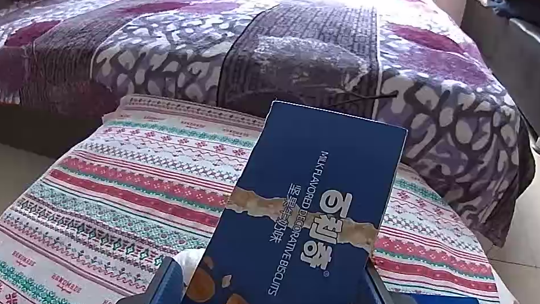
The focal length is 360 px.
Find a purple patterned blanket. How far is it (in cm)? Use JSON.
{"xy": [239, 39], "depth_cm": 60.5}
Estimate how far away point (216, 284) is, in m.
0.11
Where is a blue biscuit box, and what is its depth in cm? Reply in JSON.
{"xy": [271, 291], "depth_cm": 10.9}
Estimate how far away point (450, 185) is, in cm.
52.4
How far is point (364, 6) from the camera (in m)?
0.93
